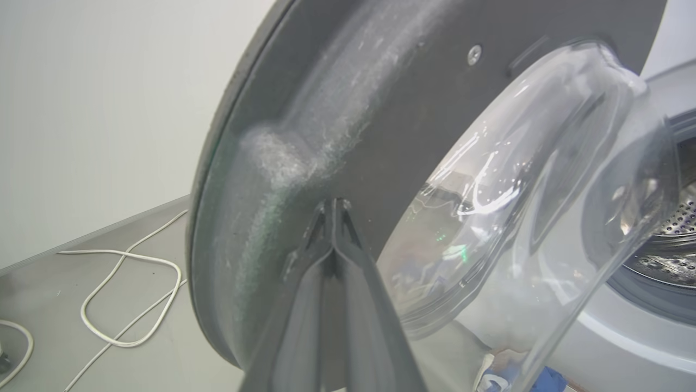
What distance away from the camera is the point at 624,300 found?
41.6 cm

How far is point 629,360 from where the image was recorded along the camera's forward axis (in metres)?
0.424

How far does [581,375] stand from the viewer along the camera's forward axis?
1.598 ft

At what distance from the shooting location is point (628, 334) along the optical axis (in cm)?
42.4

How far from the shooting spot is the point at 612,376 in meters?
0.451

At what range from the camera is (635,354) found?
415 mm

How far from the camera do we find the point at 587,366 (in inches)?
18.70

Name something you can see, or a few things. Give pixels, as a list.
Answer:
- pale wall [82, 109]
- white cable [130, 293]
